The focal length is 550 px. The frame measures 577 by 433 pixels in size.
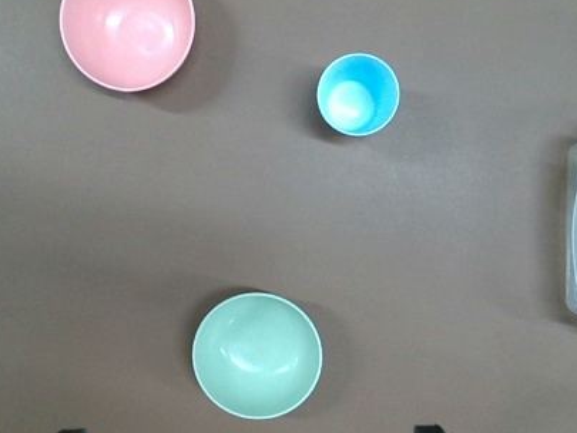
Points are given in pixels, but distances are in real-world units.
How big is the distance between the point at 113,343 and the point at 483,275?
0.42m

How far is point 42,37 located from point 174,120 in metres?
0.17

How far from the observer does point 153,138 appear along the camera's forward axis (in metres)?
0.61

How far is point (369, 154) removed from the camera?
60.2 cm

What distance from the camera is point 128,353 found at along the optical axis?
2.046 ft

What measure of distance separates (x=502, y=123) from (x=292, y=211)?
24.5 centimetres

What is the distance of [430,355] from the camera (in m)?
0.61

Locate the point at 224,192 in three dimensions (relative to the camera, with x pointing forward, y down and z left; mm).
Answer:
(609, -25, 70)

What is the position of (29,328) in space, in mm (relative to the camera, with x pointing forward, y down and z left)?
(624, 128, 296)

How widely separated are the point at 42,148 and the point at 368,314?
40.6cm

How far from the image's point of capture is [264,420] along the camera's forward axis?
0.62 m

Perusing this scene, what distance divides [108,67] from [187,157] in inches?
4.81

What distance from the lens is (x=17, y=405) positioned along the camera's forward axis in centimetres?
63.0

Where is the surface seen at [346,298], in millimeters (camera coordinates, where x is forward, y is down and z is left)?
(614, 92, -65)

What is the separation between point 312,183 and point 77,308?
0.987 feet

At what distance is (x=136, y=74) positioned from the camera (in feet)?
1.92

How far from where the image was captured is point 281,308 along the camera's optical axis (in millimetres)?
604

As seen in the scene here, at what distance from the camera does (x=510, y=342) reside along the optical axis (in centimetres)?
61.2
